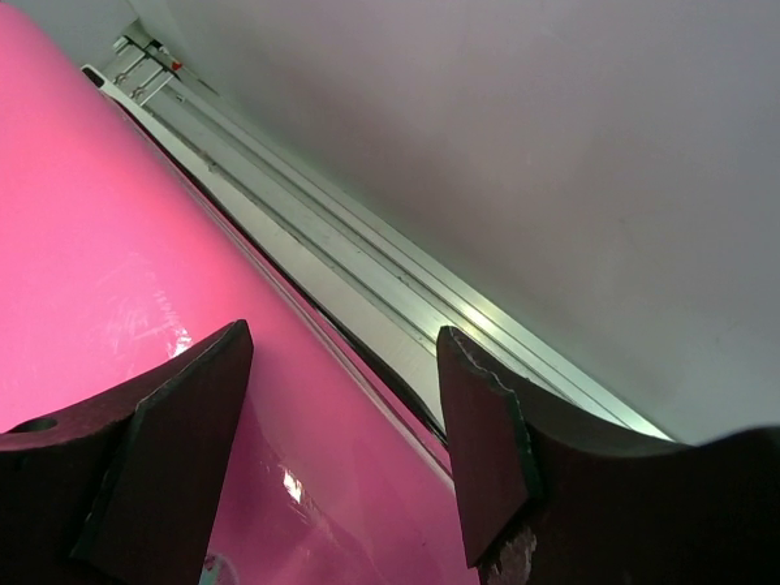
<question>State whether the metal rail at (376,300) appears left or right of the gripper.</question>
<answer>To line up with the metal rail at (376,300), the gripper must shift right.</answer>
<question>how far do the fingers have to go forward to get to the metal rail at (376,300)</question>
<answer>The forward distance from the fingertips along the gripper's pointing direction to the metal rail at (376,300) is 14.9 centimeters.</answer>
